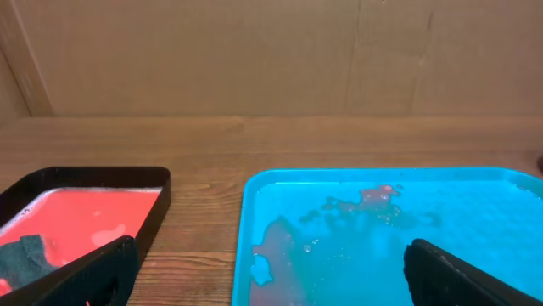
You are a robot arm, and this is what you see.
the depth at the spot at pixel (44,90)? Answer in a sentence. The spot at pixel (44,90) has a depth from the camera of 23.2 inches.
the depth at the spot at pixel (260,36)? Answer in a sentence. The spot at pixel (260,36) has a depth from the camera of 21.1 inches.
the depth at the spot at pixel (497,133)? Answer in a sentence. The spot at pixel (497,133) has a depth from the camera of 20.8 inches.
